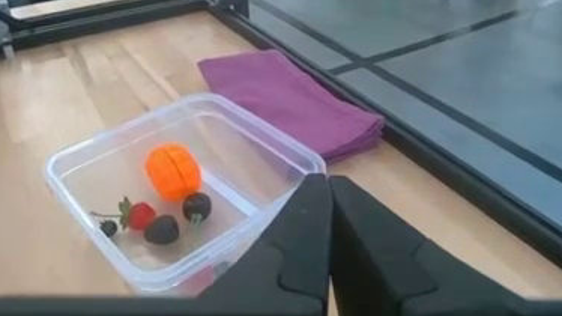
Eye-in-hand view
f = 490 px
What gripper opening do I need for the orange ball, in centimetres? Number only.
4.2
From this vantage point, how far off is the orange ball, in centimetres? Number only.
41.1
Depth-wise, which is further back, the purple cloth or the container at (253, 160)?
purple cloth
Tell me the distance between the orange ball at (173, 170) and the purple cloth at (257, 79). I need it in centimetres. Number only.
21.9
